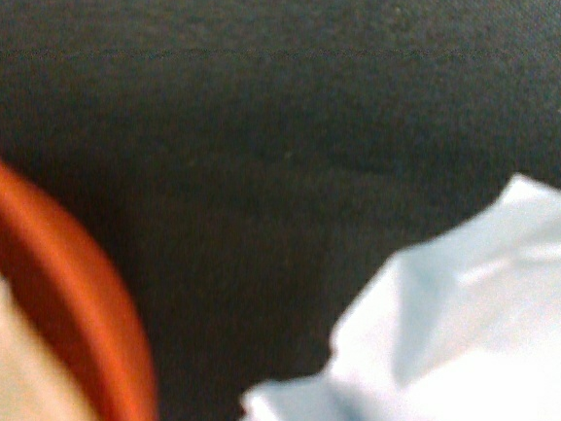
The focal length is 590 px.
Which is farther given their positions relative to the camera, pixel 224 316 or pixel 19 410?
pixel 224 316

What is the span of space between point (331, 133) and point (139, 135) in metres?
0.035

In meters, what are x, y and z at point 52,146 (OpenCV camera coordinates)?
(-0.041, -0.012, 0.108)

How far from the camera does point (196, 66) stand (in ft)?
0.349

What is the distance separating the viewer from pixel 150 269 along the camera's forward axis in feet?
0.354

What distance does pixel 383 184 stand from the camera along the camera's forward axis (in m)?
0.106

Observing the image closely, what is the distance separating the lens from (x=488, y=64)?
104 mm

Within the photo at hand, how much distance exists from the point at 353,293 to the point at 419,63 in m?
0.043

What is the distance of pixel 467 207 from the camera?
0.345 feet

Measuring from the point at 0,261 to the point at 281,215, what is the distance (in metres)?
0.048

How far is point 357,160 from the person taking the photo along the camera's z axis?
106mm

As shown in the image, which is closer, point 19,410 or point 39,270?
point 19,410

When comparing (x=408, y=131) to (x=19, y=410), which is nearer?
(x=19, y=410)

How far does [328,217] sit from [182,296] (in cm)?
3.0

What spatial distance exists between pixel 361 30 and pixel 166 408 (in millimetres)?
76

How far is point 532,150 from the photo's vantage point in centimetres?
10.4

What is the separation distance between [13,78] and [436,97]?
7.6 cm

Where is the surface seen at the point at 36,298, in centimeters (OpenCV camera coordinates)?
(-4.2, 1.5, 10.4)

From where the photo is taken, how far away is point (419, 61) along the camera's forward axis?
105 mm

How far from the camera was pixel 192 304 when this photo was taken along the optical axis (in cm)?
10.8

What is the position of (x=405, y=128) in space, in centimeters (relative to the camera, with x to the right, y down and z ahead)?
(2.2, -1.5, 10.5)
